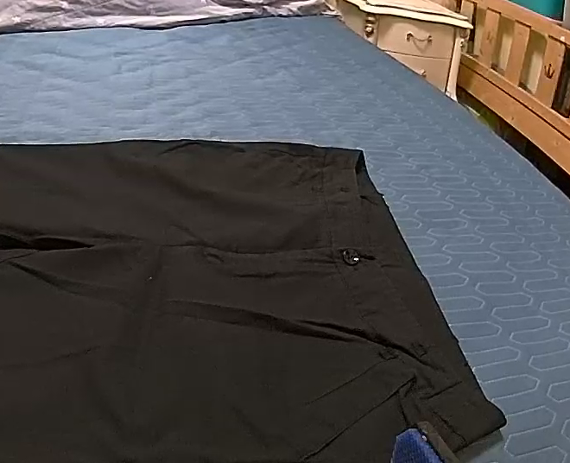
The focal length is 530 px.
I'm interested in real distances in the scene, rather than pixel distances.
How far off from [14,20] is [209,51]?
60.0 cm

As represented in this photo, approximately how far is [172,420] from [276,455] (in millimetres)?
69

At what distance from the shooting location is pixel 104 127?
718 millimetres

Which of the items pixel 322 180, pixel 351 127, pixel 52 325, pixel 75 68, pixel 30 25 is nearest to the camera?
pixel 52 325

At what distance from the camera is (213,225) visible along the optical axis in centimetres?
48.2

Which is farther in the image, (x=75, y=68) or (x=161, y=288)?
(x=75, y=68)

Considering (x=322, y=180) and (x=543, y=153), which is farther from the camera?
(x=543, y=153)

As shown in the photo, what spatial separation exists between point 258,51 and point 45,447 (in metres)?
1.031

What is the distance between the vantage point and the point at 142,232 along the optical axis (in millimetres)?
455

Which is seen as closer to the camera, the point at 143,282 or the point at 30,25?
the point at 143,282

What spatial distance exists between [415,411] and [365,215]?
0.765ft

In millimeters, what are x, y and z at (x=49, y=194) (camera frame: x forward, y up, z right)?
(495, 40, -232)

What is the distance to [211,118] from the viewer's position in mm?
780

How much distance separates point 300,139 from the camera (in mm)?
746

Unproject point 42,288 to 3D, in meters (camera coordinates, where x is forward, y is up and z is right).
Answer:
(0.388, -0.044, -0.190)

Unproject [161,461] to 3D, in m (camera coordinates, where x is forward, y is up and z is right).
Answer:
(0.291, -0.137, -0.071)

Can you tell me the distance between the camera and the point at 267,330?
0.380 meters

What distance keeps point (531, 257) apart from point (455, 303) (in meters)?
0.162

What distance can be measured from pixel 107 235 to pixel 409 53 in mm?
1727

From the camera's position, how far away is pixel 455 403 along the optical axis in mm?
350

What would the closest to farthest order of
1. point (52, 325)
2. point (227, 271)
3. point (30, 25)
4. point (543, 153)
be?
1. point (52, 325)
2. point (227, 271)
3. point (30, 25)
4. point (543, 153)

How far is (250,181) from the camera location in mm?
566

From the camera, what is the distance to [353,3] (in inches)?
74.59
